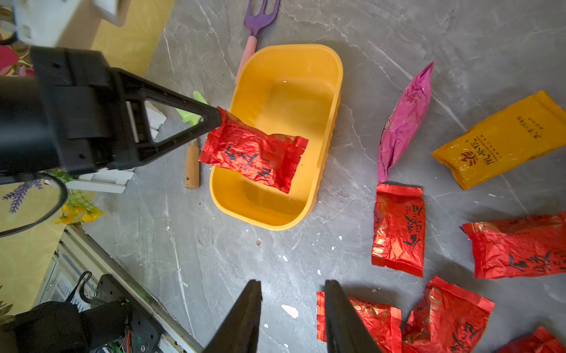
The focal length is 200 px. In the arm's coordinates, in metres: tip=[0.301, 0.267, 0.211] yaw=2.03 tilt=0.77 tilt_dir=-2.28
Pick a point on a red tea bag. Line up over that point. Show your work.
Red tea bag: pixel (254, 154)
Spot straight below the gripper: (339, 249)
Error right in the picture ≈ -0.055 m
Error up in the picture ≈ 0.089 m
Picture right, in the arm's axes = (cos(yaw), sin(yaw)) = (cos(2.03), sin(2.03)) = (-0.443, 0.896)
Picture up, in the arm's axes = (-sin(yaw), cos(yaw)) = (-0.896, -0.443)
Move = error right * picture right + error up * picture up = -0.055 * (-0.443, 0.896) + 0.089 * (-0.896, -0.443) = (-0.055, -0.089) m
Target = tip + move = (0.301, 0.267) + (-0.055, -0.089) = (0.246, 0.178) m
Distance to move = sqrt((-0.055)^2 + (-0.089)^2) = 0.105 m
Already lined up (within 0.02 m)? 0.105 >= 0.02, so no
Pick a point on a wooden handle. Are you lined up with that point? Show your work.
Wooden handle: pixel (192, 165)
Spot straight below the gripper: (339, 249)
Error right in the picture ≈ -0.268 m
Error up in the picture ≈ 0.135 m
Picture right, in the arm's axes = (cos(yaw), sin(yaw)) = (cos(2.03), sin(2.03)) = (-0.443, 0.896)
Picture up, in the arm's axes = (-sin(yaw), cos(yaw)) = (-0.896, -0.443)
Move = error right * picture right + error up * picture up = -0.268 * (-0.443, 0.896) + 0.135 * (-0.896, -0.443) = (-0.002, -0.300) m
Target = tip + move = (0.301, 0.267) + (-0.002, -0.300) = (0.299, -0.033) m
Distance to move = sqrt((-0.002)^2 + (-0.300)^2) = 0.300 m
Lined up (within 0.02 m)? 0.300 >= 0.02, so no
